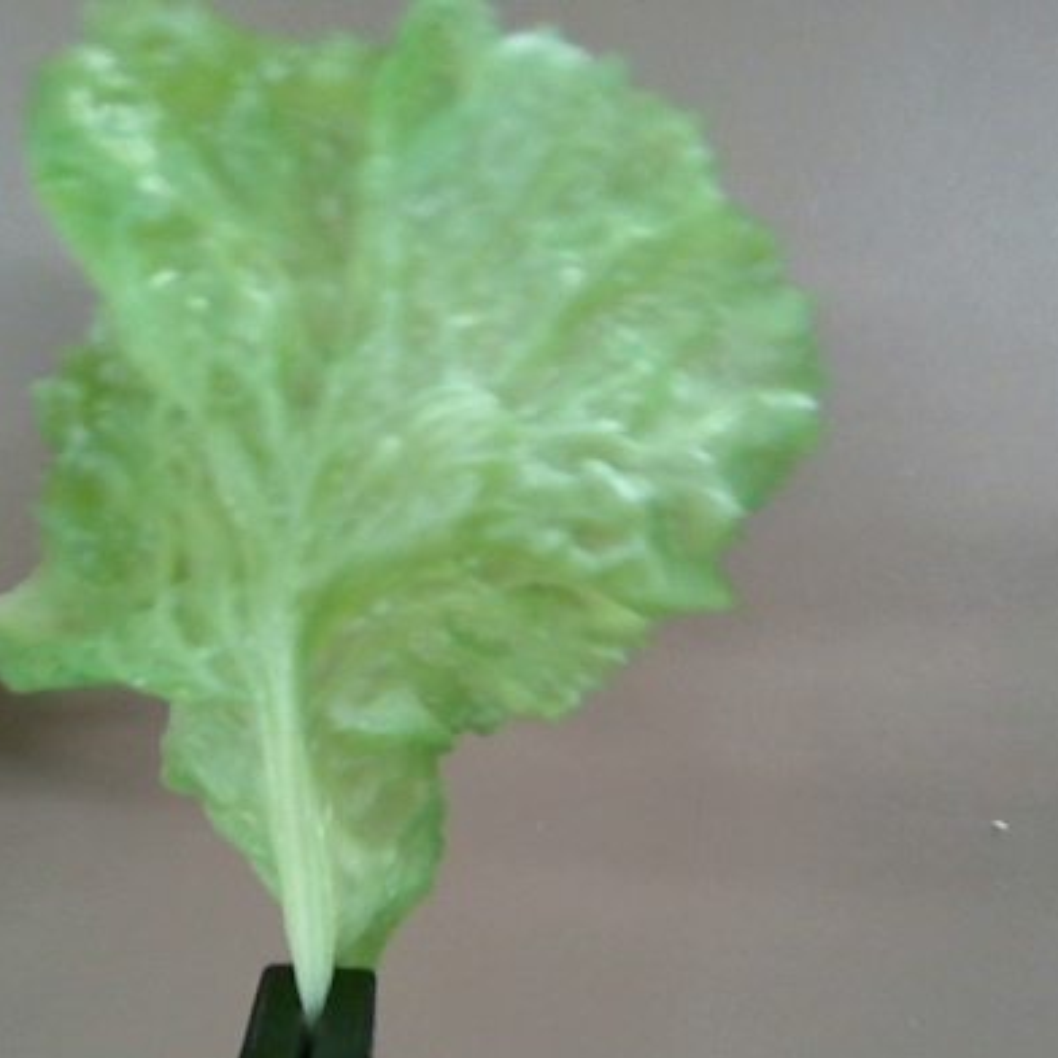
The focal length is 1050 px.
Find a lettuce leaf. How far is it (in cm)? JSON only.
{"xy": [435, 390], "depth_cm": 14.6}
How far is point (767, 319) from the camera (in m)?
0.147
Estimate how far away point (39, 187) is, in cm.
14.3
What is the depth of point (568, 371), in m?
0.148
